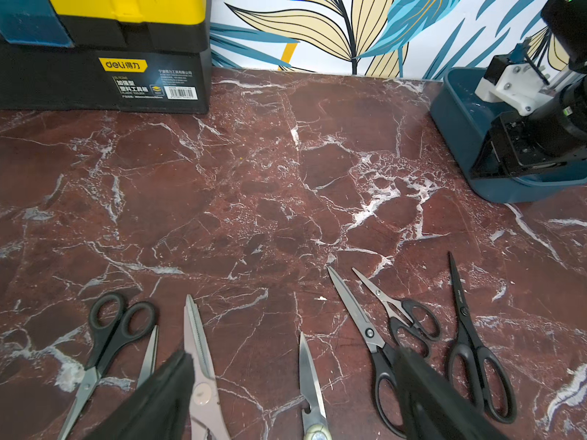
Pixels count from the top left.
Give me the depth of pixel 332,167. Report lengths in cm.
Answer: 38.1 centimetres
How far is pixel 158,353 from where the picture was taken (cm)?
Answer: 24.3 centimetres
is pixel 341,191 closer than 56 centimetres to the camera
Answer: yes
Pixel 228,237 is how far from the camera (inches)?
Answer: 12.1 inches
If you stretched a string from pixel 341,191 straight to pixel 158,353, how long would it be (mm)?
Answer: 287 millimetres
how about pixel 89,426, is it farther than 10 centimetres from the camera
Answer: yes
